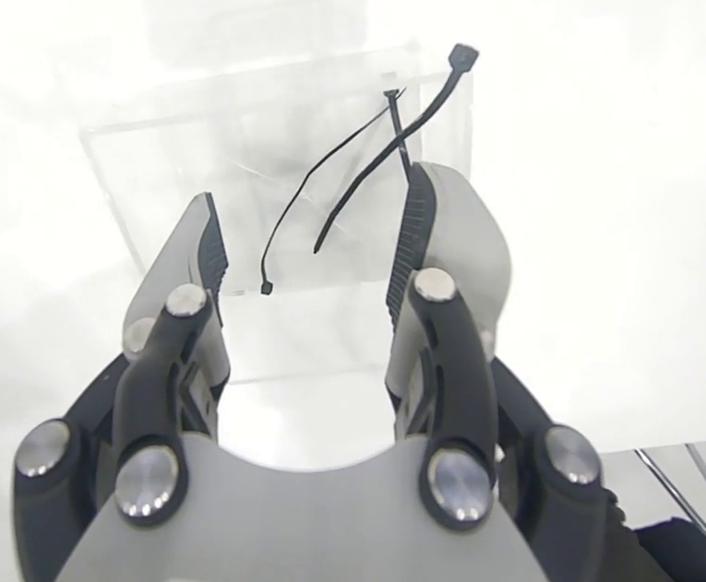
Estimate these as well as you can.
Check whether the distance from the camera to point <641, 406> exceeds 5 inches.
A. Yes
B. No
A
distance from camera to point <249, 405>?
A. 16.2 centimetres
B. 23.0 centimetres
B
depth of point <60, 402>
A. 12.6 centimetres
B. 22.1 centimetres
B
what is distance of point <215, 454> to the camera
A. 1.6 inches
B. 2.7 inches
B
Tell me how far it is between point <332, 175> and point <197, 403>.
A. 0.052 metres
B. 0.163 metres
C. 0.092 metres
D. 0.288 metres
C
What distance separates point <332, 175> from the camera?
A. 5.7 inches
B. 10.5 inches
A
